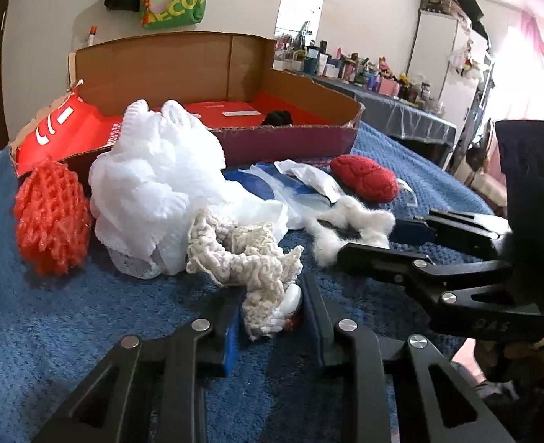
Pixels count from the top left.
**Give the depth of the point at [261, 331] relative to the camera. Measure in centimeters.**
9.1 cm

**How far into the scene is the point at [353, 66], counting from the camera (centimeters)?**
121.9 cm

**please estimate depth for the point at [371, 36]
Measure in centimeters.**
125.2 cm

